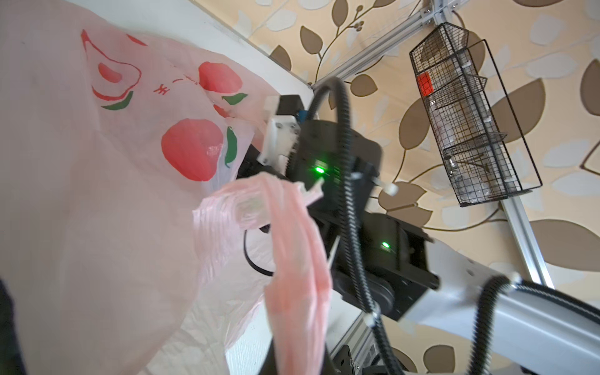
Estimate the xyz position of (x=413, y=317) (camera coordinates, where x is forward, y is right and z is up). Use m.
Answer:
(0.177, 0.096, -0.103)

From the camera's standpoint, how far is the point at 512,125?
49.4 cm

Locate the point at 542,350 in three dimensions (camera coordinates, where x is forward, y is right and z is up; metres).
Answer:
(0.159, 0.185, -0.116)

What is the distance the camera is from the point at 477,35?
53.7cm

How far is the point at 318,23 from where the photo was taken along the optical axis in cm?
55.4

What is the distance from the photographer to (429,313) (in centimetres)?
17.1

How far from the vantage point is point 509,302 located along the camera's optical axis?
0.529 ft

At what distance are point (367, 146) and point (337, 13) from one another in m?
0.549

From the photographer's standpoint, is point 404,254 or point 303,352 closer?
point 303,352

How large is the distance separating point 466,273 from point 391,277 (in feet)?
0.225

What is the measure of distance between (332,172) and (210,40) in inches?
16.92

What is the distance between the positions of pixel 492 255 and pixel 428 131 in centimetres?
33.9

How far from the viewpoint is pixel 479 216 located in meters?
0.536

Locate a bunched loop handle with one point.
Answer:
(292,243)

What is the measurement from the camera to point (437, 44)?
0.560 m

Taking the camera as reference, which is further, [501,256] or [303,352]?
[501,256]

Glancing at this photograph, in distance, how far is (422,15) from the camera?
1.923ft

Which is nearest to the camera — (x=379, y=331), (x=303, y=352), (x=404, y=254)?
(x=303, y=352)

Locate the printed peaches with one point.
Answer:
(191,149)
